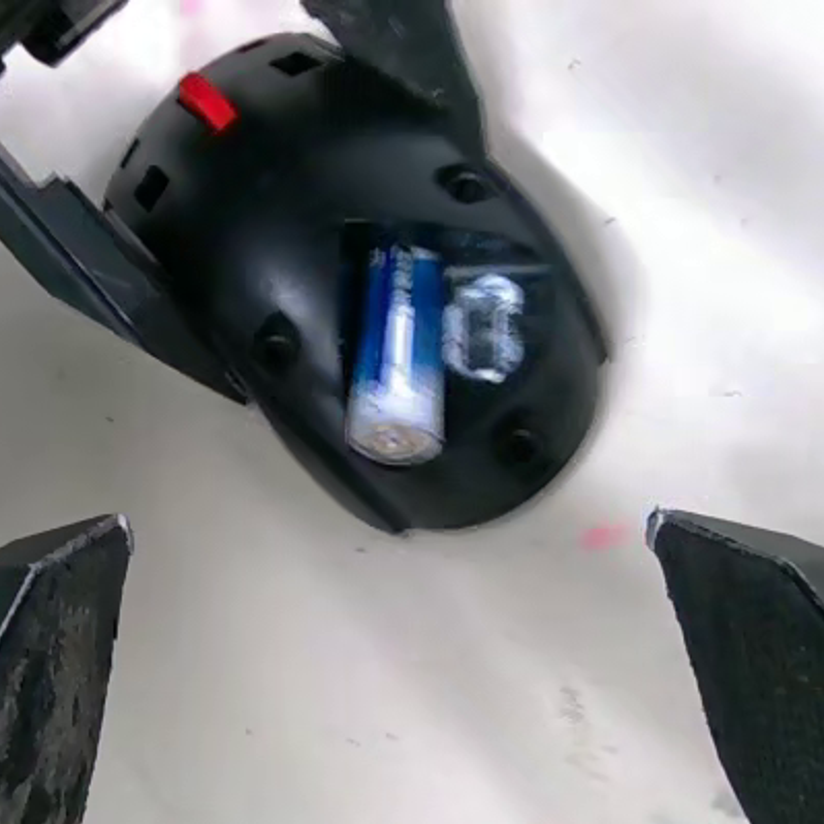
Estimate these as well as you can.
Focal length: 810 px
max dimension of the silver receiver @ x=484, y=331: 2 cm
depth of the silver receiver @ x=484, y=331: 14 cm
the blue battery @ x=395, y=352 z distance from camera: 13 cm
